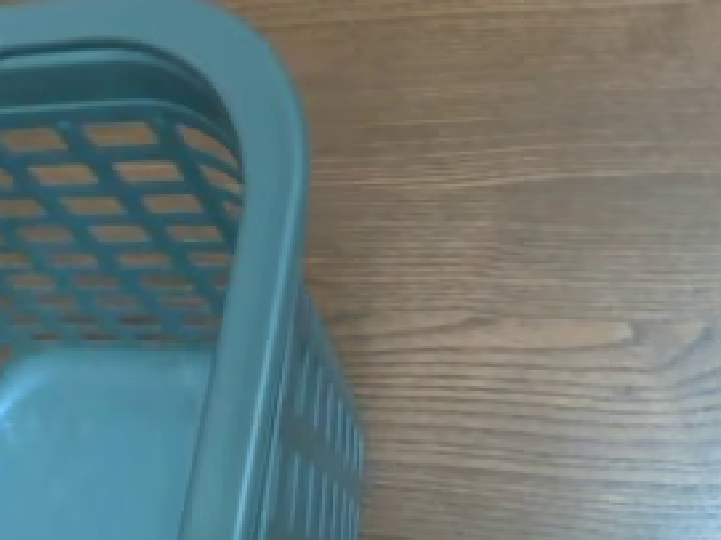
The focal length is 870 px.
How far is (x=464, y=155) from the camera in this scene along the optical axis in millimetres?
523

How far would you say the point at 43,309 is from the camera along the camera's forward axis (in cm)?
44.4

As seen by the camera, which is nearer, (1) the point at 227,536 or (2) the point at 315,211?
(1) the point at 227,536

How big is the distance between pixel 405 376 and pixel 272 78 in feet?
0.927

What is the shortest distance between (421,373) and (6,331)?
22.6 cm

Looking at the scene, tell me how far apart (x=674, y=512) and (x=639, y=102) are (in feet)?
0.766

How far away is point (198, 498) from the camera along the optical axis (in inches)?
7.27

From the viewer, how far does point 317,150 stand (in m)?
0.549

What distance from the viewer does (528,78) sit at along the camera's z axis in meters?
0.533

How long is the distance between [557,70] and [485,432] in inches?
8.97

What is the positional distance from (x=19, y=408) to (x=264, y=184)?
1.138 ft

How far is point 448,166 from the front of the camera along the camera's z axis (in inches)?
20.60

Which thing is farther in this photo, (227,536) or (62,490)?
(62,490)

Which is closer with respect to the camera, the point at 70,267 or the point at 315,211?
the point at 70,267

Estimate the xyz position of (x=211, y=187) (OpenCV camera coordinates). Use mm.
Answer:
(-53, -30, 308)

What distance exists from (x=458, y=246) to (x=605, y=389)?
0.115m

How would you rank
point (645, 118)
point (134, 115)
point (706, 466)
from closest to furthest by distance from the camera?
point (134, 115) < point (706, 466) < point (645, 118)

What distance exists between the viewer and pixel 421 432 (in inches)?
18.37

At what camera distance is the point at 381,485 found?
0.460 m

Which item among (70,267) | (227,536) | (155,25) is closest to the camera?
(227,536)

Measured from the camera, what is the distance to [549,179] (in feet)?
1.655

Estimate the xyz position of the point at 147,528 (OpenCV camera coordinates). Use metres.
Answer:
(-0.111, 0.134, 0.456)

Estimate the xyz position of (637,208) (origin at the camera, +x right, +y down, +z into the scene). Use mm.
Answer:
(155, -35, 485)
